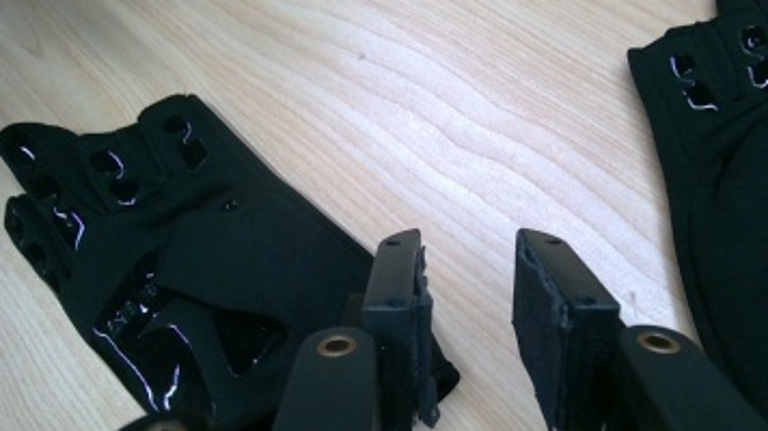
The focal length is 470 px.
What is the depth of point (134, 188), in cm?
19.3
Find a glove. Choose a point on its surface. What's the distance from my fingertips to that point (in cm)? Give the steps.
Where the fingertips would meet: at (465, 262), depth ≈ 11.2 cm
Glove: at (199, 268), depth ≈ 17.8 cm
Forward = object depth − fingertip depth = 17.8 − 11.2 = 6.6 cm
Right of the fingertips ≈ -9.6 cm
Down from the fingertips ≈ 0.6 cm
Straight-line distance = √(forward² + right² + down²) = √(6.6² + (-9.6)² + 0.6²) = 11.7 cm
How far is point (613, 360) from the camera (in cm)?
7.2
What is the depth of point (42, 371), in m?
0.182
